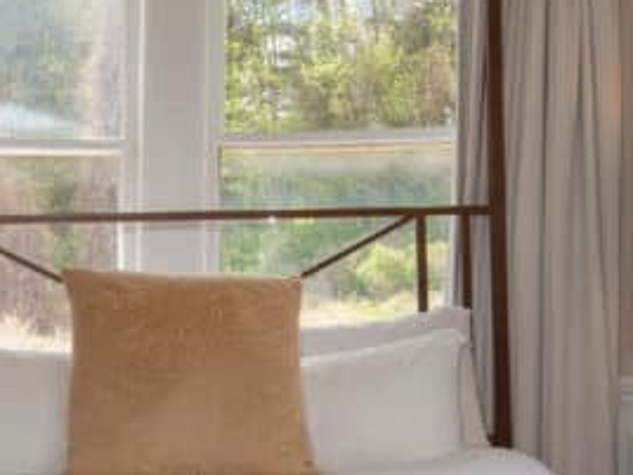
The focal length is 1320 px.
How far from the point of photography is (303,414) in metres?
2.91

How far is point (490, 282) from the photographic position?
3.68 metres

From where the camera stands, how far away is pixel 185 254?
3.89 metres

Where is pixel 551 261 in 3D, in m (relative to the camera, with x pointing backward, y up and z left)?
(-3.59, -0.07, -0.62)

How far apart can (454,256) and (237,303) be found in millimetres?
933

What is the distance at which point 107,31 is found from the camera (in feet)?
12.9

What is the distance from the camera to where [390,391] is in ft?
10.1

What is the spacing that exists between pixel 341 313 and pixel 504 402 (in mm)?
554

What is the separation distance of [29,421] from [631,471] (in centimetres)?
170

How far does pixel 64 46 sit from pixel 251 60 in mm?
555

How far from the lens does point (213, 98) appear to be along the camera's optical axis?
395 centimetres

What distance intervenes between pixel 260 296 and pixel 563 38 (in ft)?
3.93

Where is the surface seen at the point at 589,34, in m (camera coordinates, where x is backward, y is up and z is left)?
(-3.63, 0.54, -0.72)

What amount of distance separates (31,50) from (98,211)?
51 cm

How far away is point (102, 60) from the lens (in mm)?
3928

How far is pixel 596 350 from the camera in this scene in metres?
3.56

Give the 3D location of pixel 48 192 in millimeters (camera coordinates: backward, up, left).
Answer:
(-3850, 132, 789)

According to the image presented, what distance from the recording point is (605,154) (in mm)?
3605
